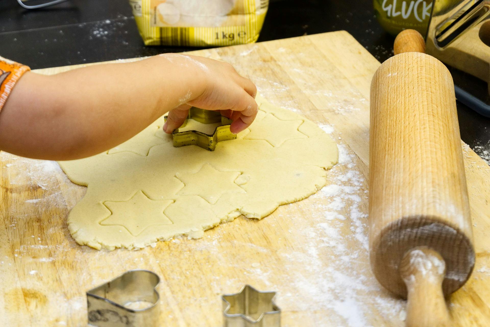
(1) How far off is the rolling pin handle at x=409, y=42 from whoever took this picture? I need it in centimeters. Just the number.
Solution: 72.4
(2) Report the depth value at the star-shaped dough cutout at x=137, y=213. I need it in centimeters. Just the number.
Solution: 61.9
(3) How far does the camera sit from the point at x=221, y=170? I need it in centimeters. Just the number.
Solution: 66.8
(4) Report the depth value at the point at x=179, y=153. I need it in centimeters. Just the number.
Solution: 69.2
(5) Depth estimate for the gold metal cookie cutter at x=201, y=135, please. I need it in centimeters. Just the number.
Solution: 69.4
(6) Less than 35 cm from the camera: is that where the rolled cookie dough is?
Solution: No.
